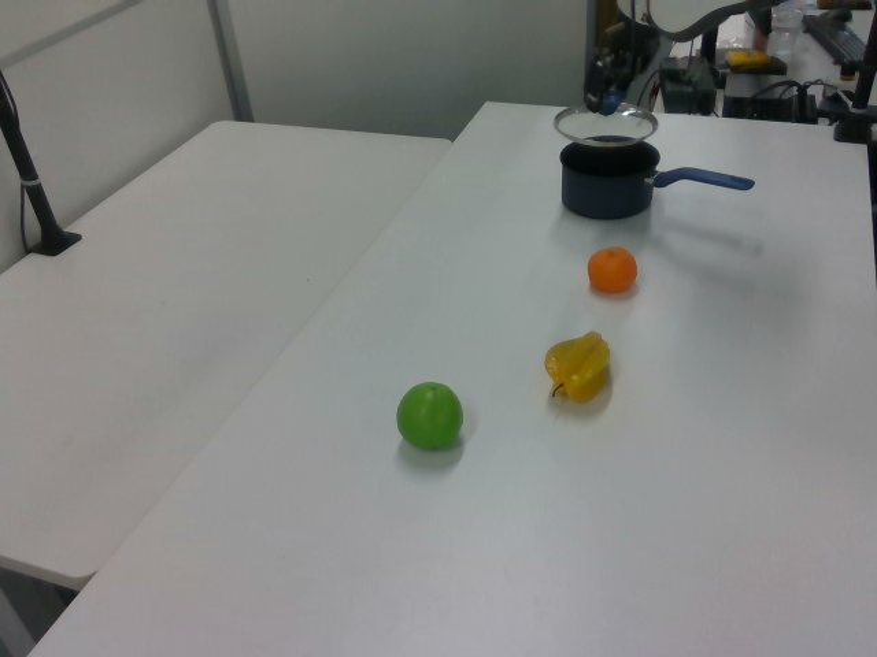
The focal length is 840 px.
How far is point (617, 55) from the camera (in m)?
1.265
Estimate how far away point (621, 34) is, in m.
1.240
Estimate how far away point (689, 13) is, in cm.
104.6
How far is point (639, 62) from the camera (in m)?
1.304
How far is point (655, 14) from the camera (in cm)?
107.6
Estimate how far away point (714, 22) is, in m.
1.048
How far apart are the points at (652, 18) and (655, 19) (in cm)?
0.6
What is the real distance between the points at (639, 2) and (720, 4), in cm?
18.3
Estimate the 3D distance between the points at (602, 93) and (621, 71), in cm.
4.4
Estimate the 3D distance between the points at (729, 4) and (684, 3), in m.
0.055
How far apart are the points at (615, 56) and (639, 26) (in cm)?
5.8
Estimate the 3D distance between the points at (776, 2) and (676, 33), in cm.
12.9
